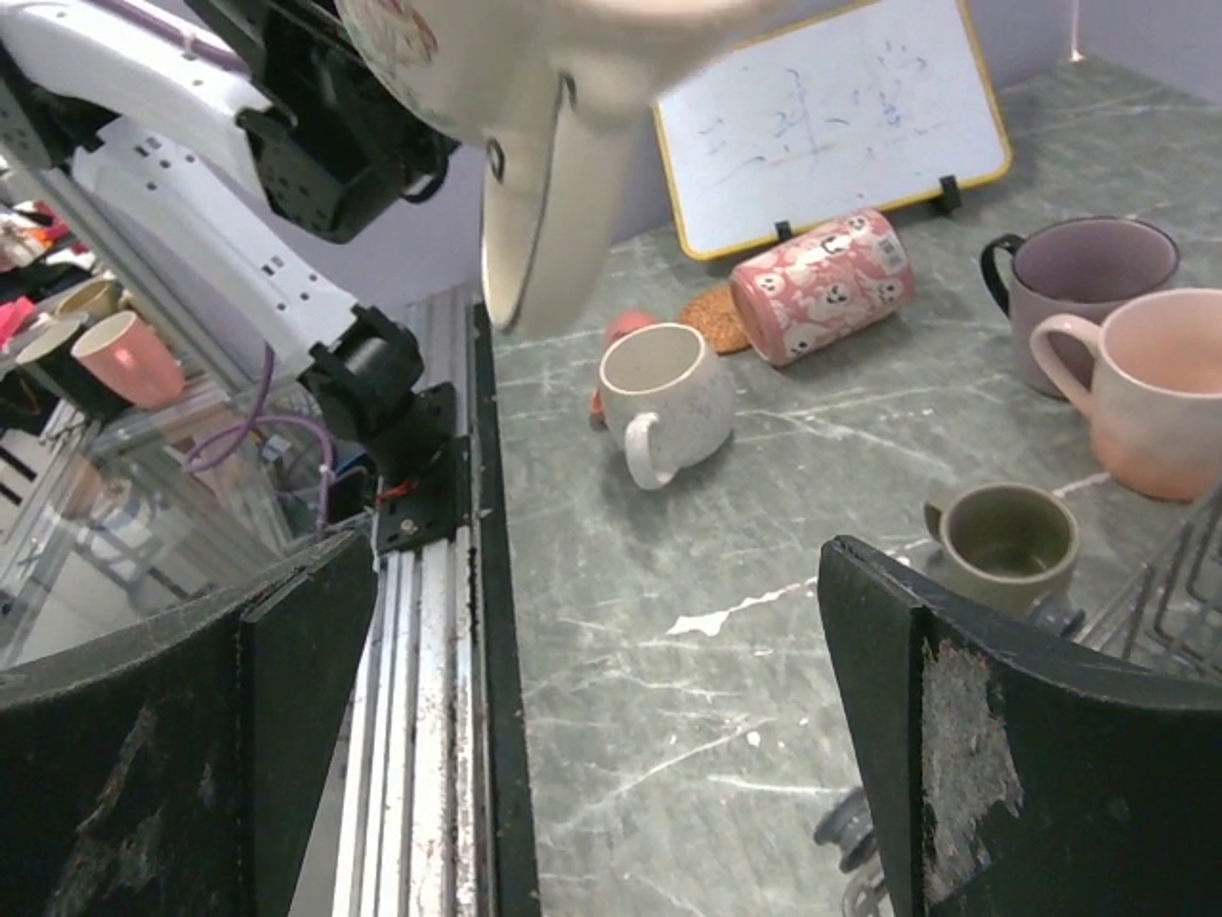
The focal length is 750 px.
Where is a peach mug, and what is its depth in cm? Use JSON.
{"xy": [1152, 405], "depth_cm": 38.5}
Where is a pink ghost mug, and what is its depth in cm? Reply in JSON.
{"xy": [837, 277], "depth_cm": 55.4}
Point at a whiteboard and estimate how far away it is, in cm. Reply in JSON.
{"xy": [842, 113], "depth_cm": 69.8}
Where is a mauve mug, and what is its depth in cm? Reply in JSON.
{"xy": [1083, 266], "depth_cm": 50.0}
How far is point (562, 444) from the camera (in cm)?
63.7
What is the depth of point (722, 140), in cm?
72.6
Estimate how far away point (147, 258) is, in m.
0.74
